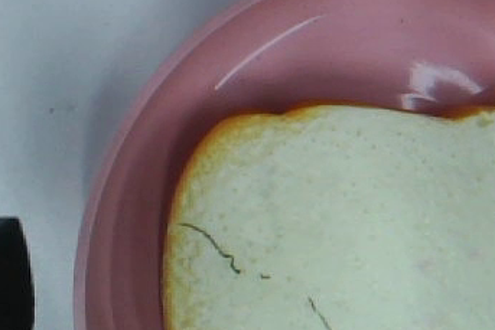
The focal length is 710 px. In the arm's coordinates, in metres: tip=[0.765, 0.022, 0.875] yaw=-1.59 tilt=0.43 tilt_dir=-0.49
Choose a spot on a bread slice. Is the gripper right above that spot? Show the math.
Bread slice: pixel (352, 273)
Where the gripper would land: (225, 177)
Gap right in the image ≈ 0.044 m
Gap up in the image ≈ -0.031 m
Image right, in the arm's axes = (cos(yaw), sin(yaw)) = (cos(-1.59), sin(-1.59)) = (-0.019, -1.000)
Image up, in the arm's axes = (-sin(yaw), cos(yaw)) = (1.000, -0.019)
Move = gap right × image right + gap up × image up = 0.044 × (-0.019, -1.000) + (-0.031) × (1.000, -0.019) = (-0.032, -0.043) m
Target = tip + move = (0.765, 0.022) + (-0.032, -0.043) = (0.733, -0.021) m
Length of the move = √((-0.032)² + (-0.043)²) = 0.054 m
Lined up (within 0.02 m)? 0.054 ≥ 0.02, so no
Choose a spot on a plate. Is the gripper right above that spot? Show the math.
Plate: pixel (397, 32)
Where the gripper would land: (225, 177)
Gap right in the image ≈ 0.064 m
Gap up in the image ≈ 0.051 m
Image right, in the arm's axes = (cos(yaw), sin(yaw)) = (cos(-1.59), sin(-1.59)) = (-0.019, -1.000)
Image up, in the arm's axes = (-sin(yaw), cos(yaw)) = (1.000, -0.019)
Move = gap right × image right + gap up × image up = 0.064 × (-0.019, -1.000) + 0.051 × (1.000, -0.019) = (0.050, -0.065) m
Target = tip + move = (0.765, 0.022) + (0.050, -0.065) = (0.815, -0.043) m
Length of the move = √(0.050² + (-0.065)²) = 0.082 m
Lined up (within 0.02 m)? 0.082 ≥ 0.02, so no
